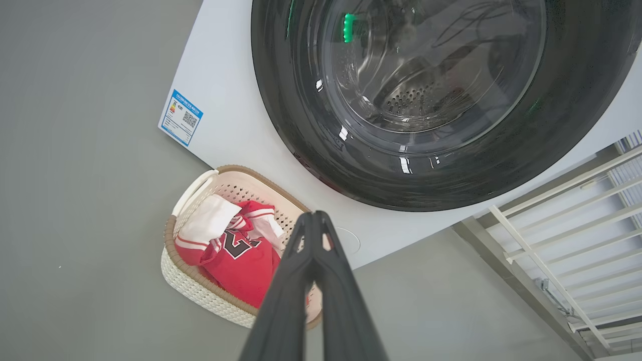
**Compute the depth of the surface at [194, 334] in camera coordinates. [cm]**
around 35.8 centimetres

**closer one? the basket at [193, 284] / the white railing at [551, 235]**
the basket

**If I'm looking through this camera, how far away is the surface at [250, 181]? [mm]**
around 453 millimetres

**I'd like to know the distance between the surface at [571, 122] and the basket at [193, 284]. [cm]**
around 52.1 centimetres

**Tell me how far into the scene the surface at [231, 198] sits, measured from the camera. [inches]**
around 18.6 inches

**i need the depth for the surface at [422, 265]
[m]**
around 0.901 metres

